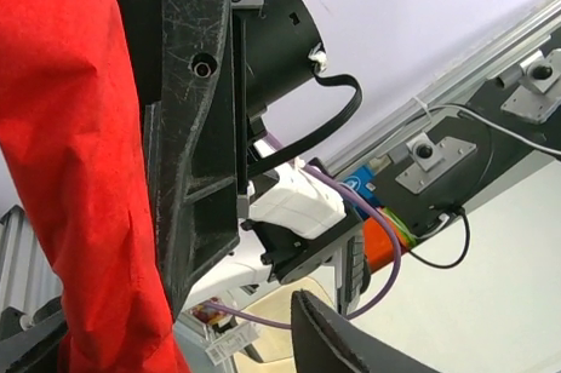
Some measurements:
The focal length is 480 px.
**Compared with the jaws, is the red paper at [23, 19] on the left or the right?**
Left

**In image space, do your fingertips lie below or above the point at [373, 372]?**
Above

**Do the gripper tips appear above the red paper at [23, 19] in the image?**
No

